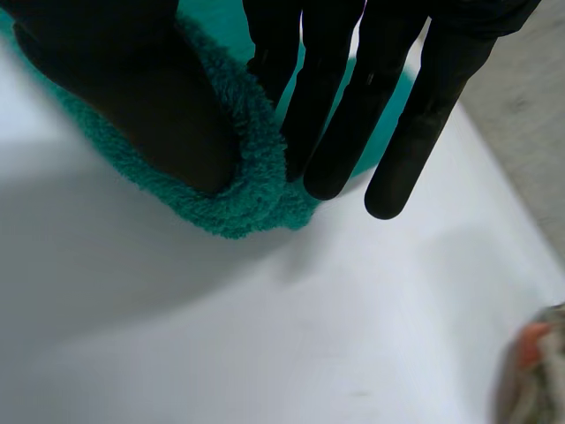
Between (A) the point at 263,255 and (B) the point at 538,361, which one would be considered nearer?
(A) the point at 263,255

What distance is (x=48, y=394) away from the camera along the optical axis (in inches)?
3.82

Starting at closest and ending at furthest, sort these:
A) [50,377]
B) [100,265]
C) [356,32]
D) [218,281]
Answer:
1. [50,377]
2. [100,265]
3. [218,281]
4. [356,32]

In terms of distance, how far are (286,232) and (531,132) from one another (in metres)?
0.581

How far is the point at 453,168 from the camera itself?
41.3 cm

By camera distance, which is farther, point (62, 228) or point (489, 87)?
point (489, 87)

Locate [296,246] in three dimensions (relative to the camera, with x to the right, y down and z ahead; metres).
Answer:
(0.009, 0.020, 0.182)

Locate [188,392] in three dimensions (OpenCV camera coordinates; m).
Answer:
(-0.031, 0.063, 0.119)

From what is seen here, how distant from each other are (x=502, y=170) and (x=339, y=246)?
0.541 meters

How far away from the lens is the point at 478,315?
0.914 feet

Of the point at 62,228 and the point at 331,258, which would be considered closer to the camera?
the point at 62,228

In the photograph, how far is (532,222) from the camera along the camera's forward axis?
585 mm

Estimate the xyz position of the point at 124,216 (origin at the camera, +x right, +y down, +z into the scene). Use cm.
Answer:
(-5.9, 0.3, 13.2)

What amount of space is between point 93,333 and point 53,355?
0.012m

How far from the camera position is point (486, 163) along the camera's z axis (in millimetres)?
552

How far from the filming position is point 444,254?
0.290m

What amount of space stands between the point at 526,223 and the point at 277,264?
1.787 feet

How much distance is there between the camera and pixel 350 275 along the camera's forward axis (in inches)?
7.88

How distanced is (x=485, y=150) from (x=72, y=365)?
0.664 meters

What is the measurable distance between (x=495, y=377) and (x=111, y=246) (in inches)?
10.85

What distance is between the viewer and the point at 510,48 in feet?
1.856

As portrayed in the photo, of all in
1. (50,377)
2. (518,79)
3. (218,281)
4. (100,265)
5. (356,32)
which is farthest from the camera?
(518,79)

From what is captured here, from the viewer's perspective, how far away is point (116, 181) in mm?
137
